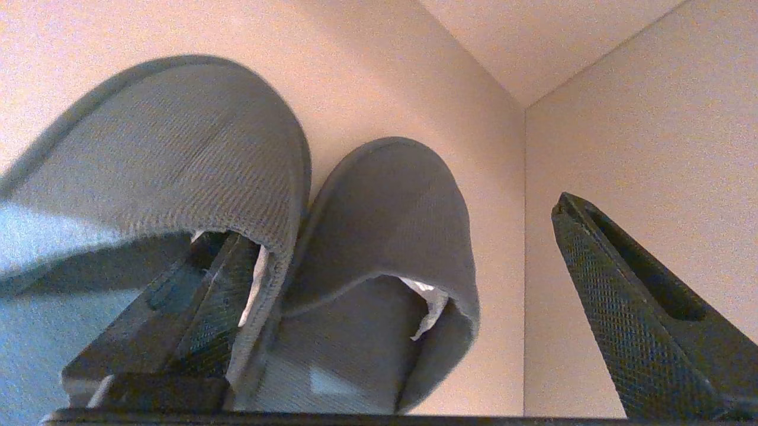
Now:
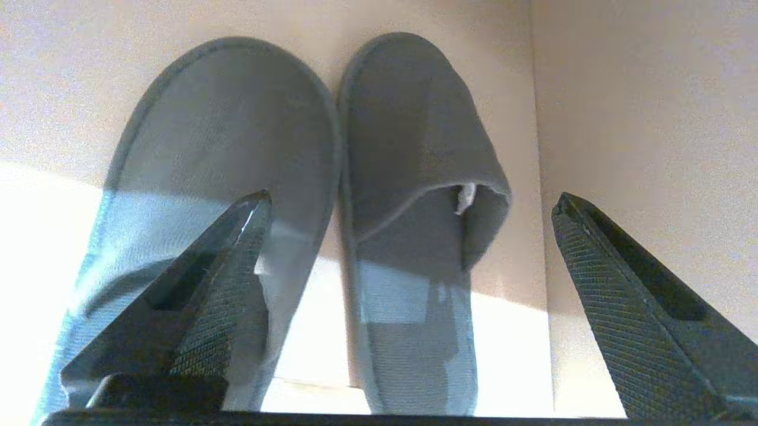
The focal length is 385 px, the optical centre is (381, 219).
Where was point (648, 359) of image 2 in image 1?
on the gripper
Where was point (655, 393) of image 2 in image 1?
on the gripper
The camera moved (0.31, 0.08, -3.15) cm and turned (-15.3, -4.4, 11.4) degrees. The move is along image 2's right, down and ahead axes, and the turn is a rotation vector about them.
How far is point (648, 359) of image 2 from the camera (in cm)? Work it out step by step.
In image 1: it moves with the camera, so can't triangulate
Estimated depth: about 7.8 cm
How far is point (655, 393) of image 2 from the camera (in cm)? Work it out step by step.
In image 1: it moves with the camera, so can't triangulate
Estimated depth: about 7.7 cm
